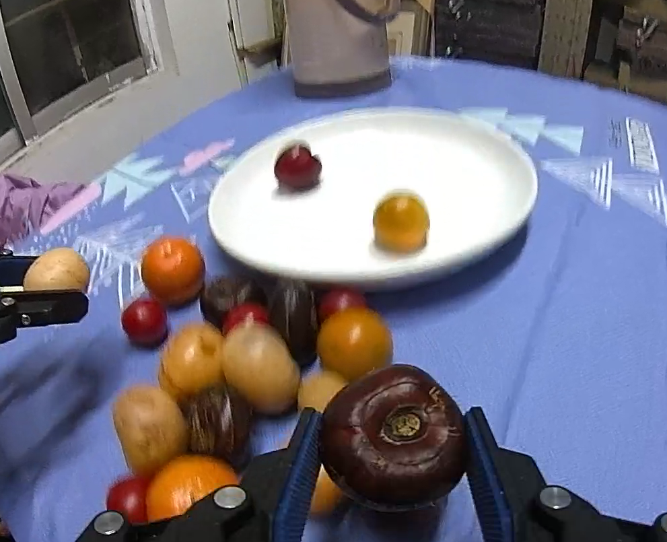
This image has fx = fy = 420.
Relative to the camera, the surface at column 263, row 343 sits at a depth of 0.192 metres.
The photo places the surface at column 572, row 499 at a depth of 0.062 metres.
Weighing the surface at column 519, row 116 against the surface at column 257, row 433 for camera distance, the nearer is the surface at column 257, row 433.
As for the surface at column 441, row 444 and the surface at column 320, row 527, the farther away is the surface at column 320, row 527.
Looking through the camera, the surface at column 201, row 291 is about 0.261 metres away.
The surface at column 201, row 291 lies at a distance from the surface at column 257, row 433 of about 0.105 metres.
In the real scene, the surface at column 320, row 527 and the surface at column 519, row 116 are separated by 0.505 metres, point to point.
